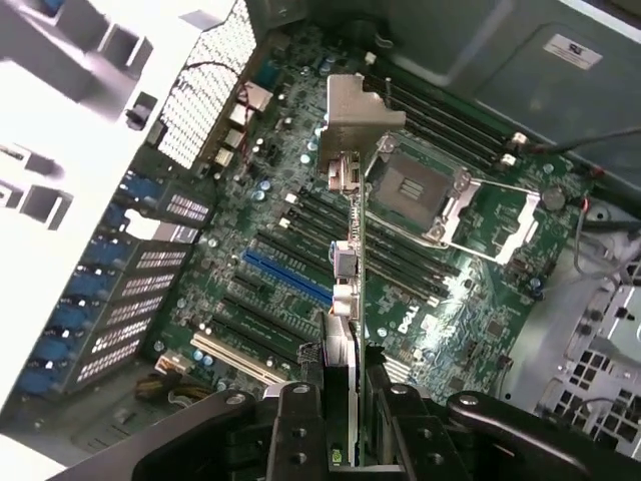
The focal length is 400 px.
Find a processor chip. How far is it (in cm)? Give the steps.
Pixel: (411, 189)
Endpoints: (381, 174), (443, 205)
Span in pixels = √((443 - 381)² + (205 - 174)²) = 69 px
True span ≈ 6.0 cm
Depth = focal length × true span / span in pixels = 400 × 6.0 / 69 = 34.8 cm
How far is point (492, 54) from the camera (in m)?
0.276
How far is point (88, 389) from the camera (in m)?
0.260
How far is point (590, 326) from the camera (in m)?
0.355
